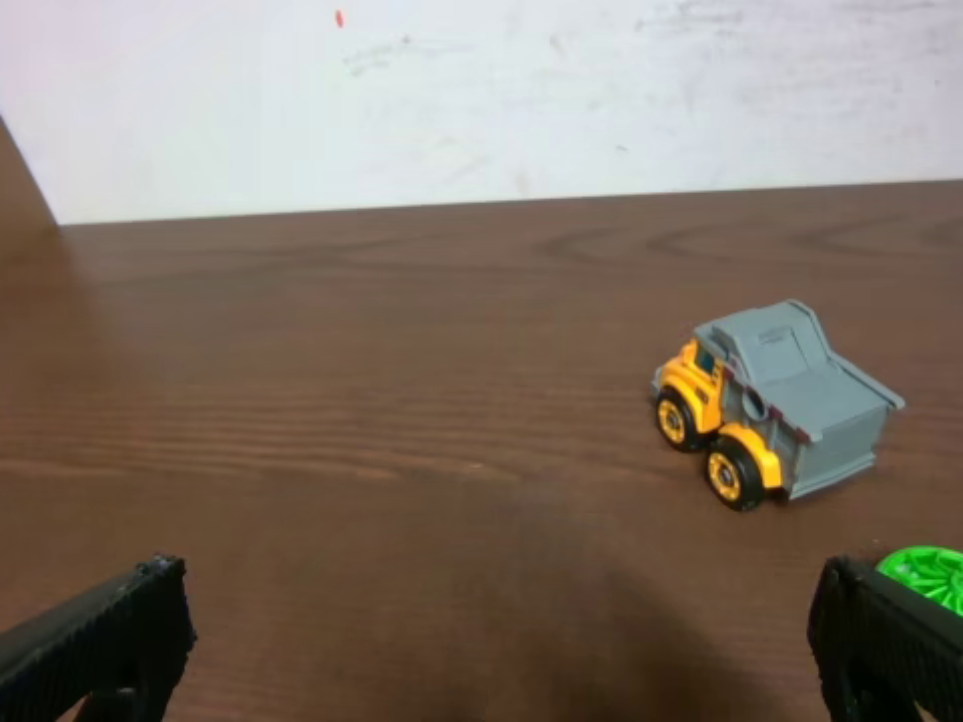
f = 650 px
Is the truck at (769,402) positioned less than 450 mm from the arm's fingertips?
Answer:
yes
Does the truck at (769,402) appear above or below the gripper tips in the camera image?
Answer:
above
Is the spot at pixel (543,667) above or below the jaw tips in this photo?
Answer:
below
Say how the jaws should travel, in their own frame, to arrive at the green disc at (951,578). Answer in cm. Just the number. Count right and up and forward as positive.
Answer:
[+16.8, -10.1, +10.5]
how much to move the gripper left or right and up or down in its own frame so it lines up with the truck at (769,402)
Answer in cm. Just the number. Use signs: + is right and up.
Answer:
[+11.5, -5.9]
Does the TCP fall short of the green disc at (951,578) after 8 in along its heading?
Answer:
no
